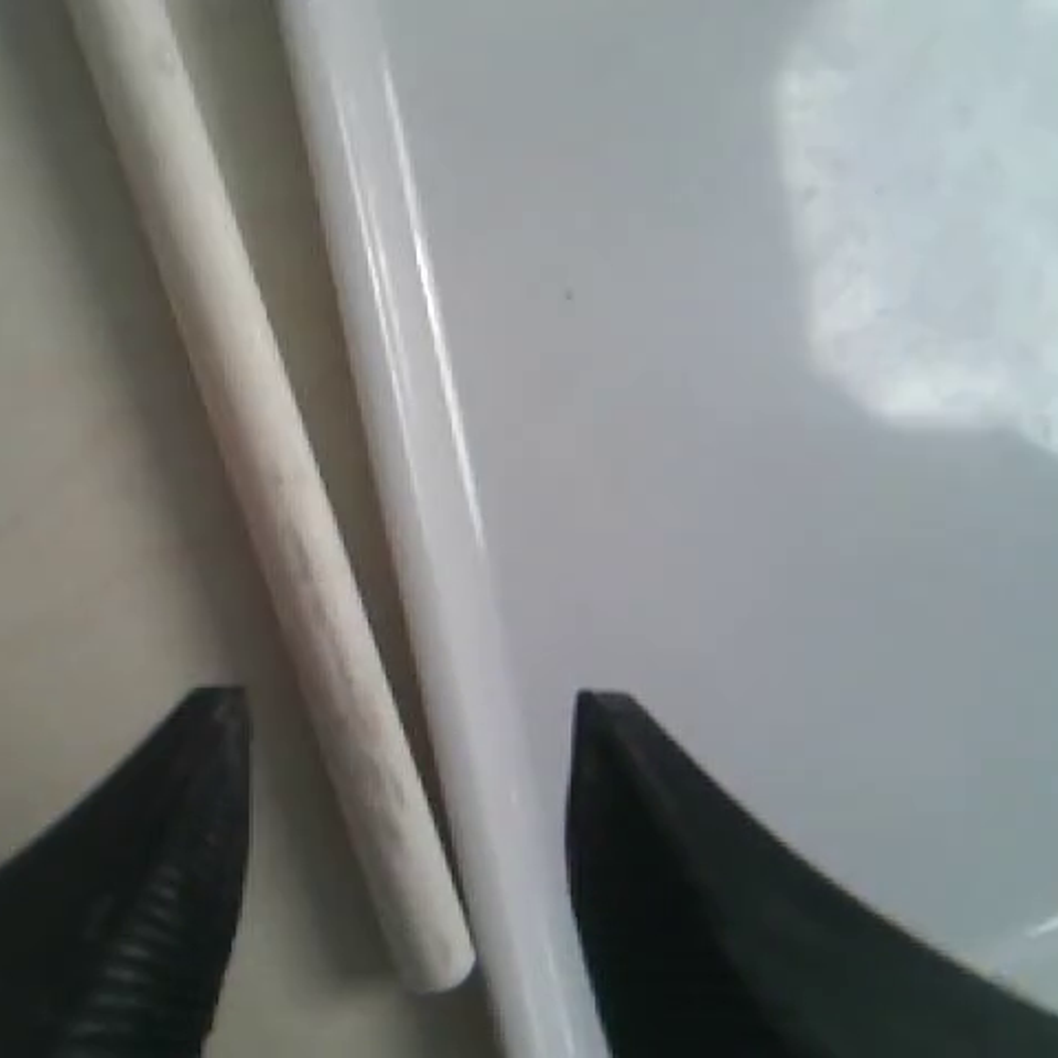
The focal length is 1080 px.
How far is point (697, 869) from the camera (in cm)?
8.1
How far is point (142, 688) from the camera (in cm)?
17.6
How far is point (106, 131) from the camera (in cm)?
16.9
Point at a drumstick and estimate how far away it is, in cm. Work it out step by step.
Pixel: (265, 441)
Edge pixels: (238, 501), (318, 475)
Size in pixels = √((318 - 238)² + (501 - 475)²) = 84 px
True size ≈ 1.3 cm
Distance = focal length · true size / size in pixels = 1080 · 1.3 / 84 = 16.7 cm
